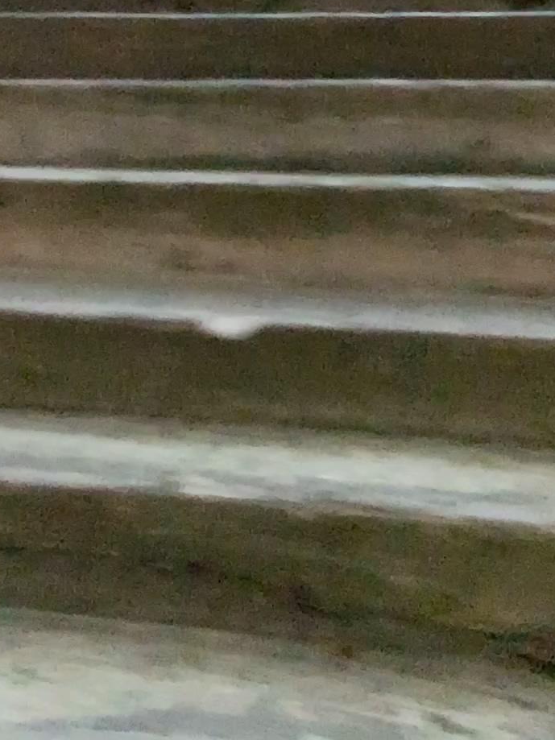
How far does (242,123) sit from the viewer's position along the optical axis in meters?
2.26

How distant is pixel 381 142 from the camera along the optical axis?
215 cm

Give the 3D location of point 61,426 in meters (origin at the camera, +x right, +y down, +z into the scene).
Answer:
(-0.27, 0.07, 1.65)

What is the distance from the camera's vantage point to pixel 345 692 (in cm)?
128

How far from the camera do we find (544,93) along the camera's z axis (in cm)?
226

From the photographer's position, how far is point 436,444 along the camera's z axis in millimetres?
1603

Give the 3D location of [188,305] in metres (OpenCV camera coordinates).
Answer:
(-0.12, -0.09, 1.77)

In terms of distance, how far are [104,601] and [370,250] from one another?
0.72 metres

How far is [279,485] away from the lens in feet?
4.79

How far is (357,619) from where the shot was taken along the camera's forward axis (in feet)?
4.59

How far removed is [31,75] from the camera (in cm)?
259

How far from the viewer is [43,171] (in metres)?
2.08

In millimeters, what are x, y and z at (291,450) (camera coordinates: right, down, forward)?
(17, 96, 1583)
